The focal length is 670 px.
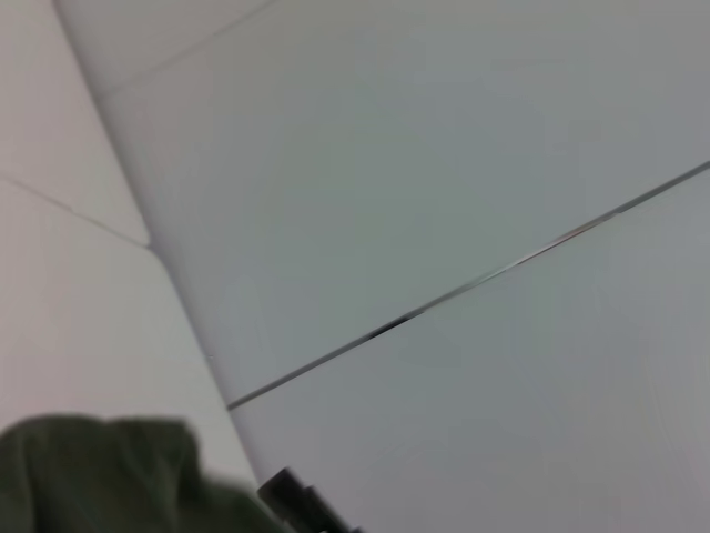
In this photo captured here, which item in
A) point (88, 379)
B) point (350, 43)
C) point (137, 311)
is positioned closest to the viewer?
point (88, 379)

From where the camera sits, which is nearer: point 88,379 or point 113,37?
point 88,379

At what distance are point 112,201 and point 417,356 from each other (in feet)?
1.101

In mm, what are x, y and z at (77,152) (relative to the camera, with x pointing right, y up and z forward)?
(-255, 112, 645)

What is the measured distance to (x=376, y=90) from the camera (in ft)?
2.359

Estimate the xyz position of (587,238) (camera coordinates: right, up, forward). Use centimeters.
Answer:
(22.9, 3.1, 64.7)

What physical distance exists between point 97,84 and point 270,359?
38.2cm

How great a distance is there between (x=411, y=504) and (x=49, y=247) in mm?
390

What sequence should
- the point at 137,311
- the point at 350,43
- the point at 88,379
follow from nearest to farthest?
the point at 88,379 < the point at 137,311 < the point at 350,43

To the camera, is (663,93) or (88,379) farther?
(663,93)

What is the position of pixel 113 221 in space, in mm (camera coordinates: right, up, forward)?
(-221, 47, 644)

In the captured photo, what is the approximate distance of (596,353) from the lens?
62.6 centimetres

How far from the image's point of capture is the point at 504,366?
64.1 centimetres

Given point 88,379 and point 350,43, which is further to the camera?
point 350,43

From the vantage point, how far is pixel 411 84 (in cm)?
71.2

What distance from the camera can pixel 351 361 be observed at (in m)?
0.671

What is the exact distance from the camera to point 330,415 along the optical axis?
2.184 ft

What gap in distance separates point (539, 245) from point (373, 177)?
18.1 cm

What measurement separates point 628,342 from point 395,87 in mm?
344

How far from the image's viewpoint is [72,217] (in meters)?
0.563

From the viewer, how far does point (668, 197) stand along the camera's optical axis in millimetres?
640

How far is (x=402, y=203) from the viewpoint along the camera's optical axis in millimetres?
690

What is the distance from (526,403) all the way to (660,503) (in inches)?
5.41
